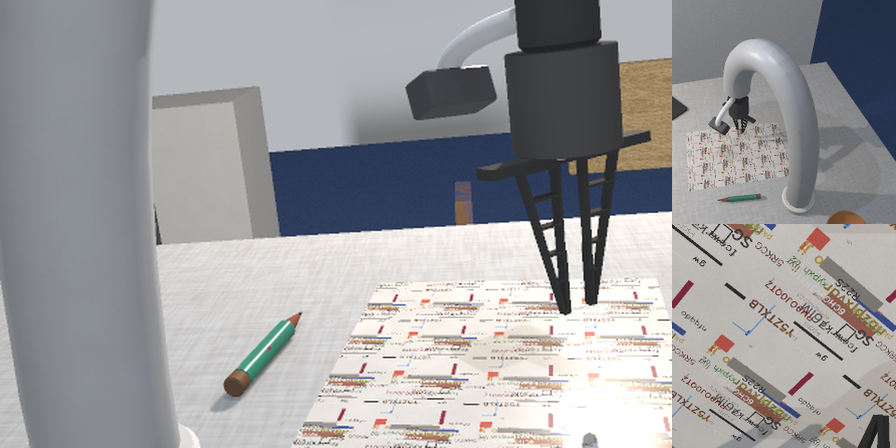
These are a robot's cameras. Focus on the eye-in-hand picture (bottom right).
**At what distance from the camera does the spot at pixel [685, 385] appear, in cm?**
Roughly 19.7 cm

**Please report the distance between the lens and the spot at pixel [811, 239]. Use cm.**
Roughly 15.5 cm

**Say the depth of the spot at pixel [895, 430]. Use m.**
Roughly 0.189 m

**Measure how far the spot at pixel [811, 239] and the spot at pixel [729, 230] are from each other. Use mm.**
Roughly 29 mm

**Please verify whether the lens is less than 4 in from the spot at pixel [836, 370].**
No

